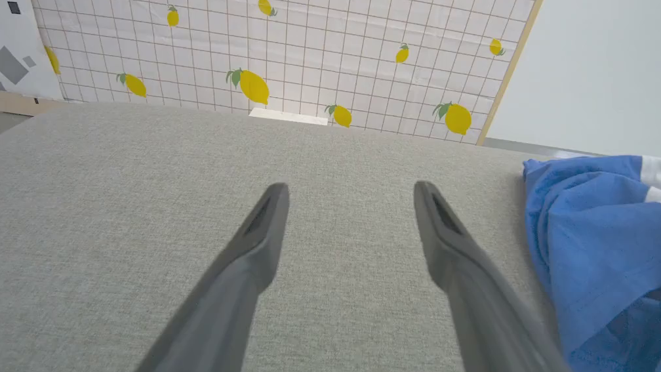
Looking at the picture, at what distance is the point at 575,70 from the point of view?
969mm

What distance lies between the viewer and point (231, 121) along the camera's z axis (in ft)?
1.295

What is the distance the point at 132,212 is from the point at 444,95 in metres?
0.816

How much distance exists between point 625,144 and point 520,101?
1.549 feet

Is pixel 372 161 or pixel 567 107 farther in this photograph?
pixel 567 107

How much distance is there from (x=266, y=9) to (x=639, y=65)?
1.161 m

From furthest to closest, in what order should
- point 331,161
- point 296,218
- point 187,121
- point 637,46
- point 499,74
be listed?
point 637,46 → point 499,74 → point 187,121 → point 331,161 → point 296,218

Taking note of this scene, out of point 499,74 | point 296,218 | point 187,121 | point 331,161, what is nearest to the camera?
point 296,218

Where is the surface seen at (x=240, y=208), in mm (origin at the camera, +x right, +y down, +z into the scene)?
(-72, 17, 256)

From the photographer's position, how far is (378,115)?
0.906 m

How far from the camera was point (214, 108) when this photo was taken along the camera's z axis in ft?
3.016

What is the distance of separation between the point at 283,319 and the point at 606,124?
136.4cm

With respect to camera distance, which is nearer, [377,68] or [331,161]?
[331,161]

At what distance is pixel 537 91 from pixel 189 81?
1.084 m

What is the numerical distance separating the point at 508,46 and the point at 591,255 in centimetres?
75.2

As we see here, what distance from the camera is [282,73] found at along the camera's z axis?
84.8 cm

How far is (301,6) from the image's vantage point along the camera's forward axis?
0.748m

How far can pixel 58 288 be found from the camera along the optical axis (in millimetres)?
188

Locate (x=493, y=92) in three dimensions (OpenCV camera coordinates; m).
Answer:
(0.444, -0.256, 0.848)

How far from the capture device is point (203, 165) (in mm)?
297

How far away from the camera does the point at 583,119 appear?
106.3cm

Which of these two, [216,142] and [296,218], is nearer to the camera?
[296,218]

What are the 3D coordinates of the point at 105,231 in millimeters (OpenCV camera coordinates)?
(-158, 32, 225)
